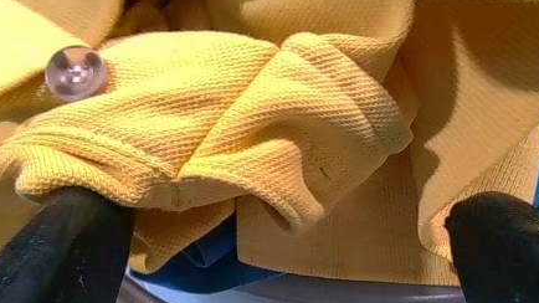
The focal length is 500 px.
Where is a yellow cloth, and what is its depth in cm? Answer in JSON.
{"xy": [330, 72], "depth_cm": 9.0}
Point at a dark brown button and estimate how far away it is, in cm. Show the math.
Location: (77, 72)
Edges: (46, 82), (105, 63)
Size in pixels = sqrt((105 - 46)**2 + (82 - 63)**2) = 62 px
Real size ~ 1.1 cm
Distance = focal length * real size / size in pixels = 500 * 1.1 / 62 = 8.9 cm
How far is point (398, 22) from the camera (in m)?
0.092
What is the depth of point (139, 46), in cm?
9.6
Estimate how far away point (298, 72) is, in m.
0.088
